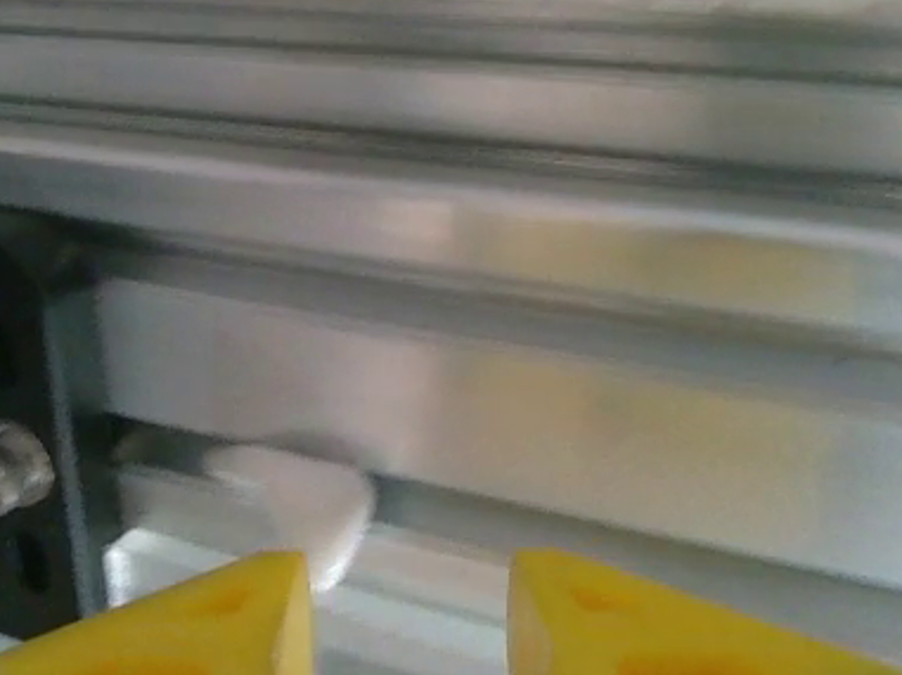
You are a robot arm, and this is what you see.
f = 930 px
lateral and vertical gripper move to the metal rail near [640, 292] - Right: 1.0 inches, up: 0.9 inches.
